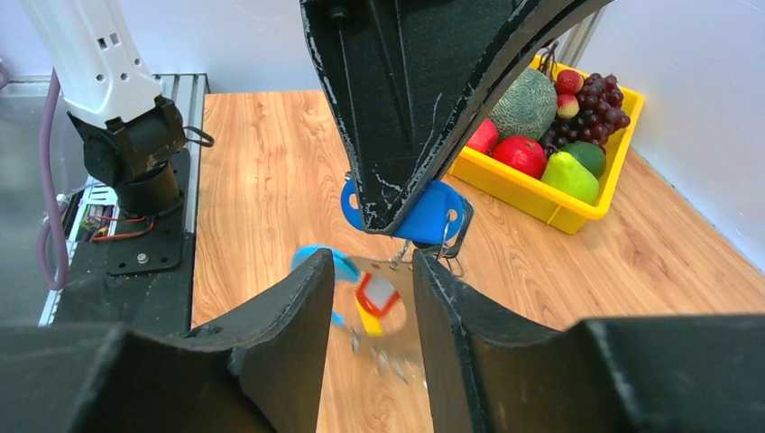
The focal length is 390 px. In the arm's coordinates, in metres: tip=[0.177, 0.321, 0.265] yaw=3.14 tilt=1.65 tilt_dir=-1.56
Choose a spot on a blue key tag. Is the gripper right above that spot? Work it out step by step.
Blue key tag: at (424, 217)
Where the gripper would land: (363, 261)
Offset right in the image ≈ 0.018 m
Offset up in the image ≈ 0.002 m
Image right, in the arm's axes = (cos(yaw), sin(yaw)) = (cos(3.14), sin(3.14)) = (-1.000, 0.002)
Image up, in the arm's axes = (-sin(yaw), cos(yaw)) = (-0.002, -1.000)
Move = offset right × image right + offset up × image up = 0.018 × (-1.000, 0.002) + 0.002 × (-0.002, -1.000) = (-0.018, -0.002) m
Goal = tip + move = (0.177, 0.321) + (-0.018, -0.002) = (0.159, 0.319) m
Distance to move = √((-0.018)² + (-0.002)²) = 0.018 m
Lined up (within 0.02 m)? 0.018 < 0.02, so yes
